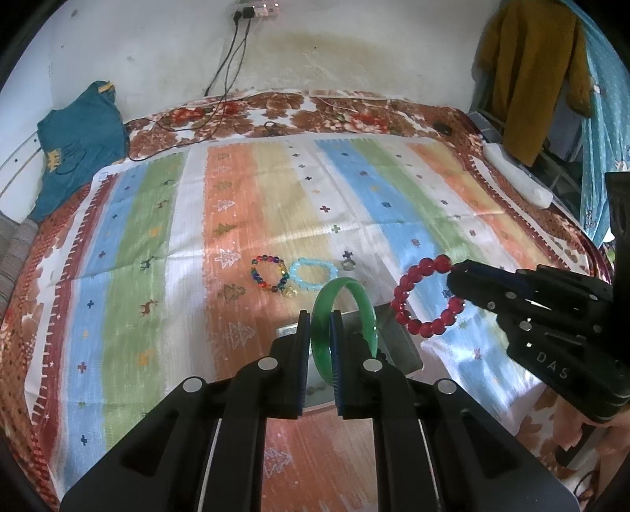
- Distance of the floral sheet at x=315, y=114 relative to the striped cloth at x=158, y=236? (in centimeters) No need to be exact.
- about 69 cm
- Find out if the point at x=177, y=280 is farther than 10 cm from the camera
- yes
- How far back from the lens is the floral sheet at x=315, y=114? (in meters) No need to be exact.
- about 0.77 m
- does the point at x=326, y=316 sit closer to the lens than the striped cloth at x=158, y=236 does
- yes
